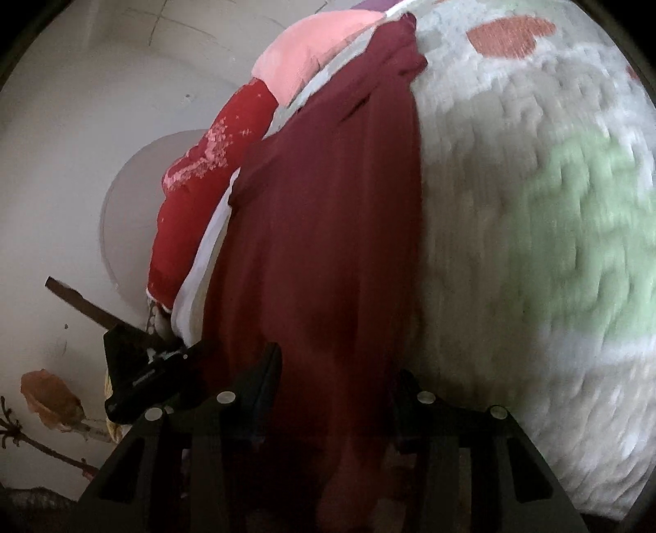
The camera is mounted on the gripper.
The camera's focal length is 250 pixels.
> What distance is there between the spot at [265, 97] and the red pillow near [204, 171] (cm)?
35 cm
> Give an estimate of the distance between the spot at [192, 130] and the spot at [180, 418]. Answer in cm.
221 cm
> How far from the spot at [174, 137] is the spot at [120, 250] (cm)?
98 cm
